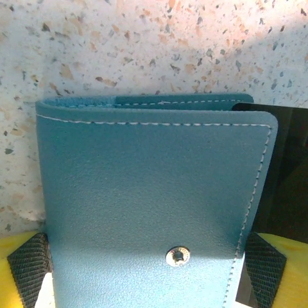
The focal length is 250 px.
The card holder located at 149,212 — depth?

Around 3.2 inches.

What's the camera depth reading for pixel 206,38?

Around 3.6 inches.

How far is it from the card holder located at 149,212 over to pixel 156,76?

Around 1.8 inches.

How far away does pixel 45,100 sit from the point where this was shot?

Around 3.0 inches.

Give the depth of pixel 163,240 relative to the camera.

Around 3.4 inches.

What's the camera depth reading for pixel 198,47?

Around 3.6 inches.

